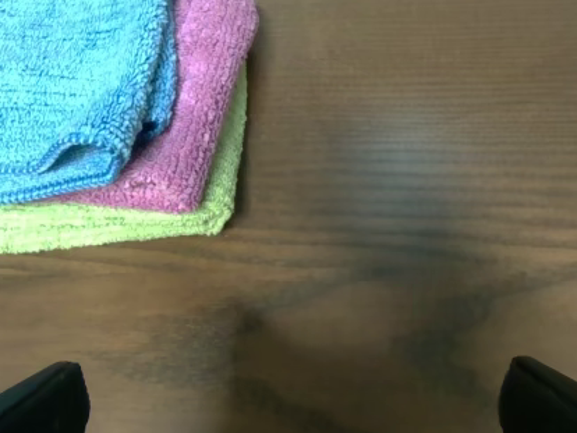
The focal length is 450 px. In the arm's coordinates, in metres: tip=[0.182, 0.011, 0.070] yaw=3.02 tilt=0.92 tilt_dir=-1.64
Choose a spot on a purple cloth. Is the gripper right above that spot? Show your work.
Purple cloth: pixel (162, 180)
Going straight down, the gripper lands at: (298, 409)
Gap right in the image ~ -0.049 m
Gap up in the image ~ 0.077 m
Image right, in the arm's axes = (cos(yaw), sin(yaw)) = (cos(3.02), sin(3.02)) = (-0.993, 0.121)
Image up, in the arm's axes = (-sin(yaw), cos(yaw)) = (-0.121, -0.993)
Move = gap right * image right + gap up * image up = -0.049 * (-0.993, 0.121) + 0.077 * (-0.121, -0.993) = (0.039, -0.082) m
New position = tip + move = (0.182, 0.011) + (0.039, -0.082) = (0.221, -0.071) m
Length of the move = sqrt(0.039**2 + (-0.082)**2) = 0.091 m
Lined up (within 0.02 m)? 0.091 >= 0.02, so no
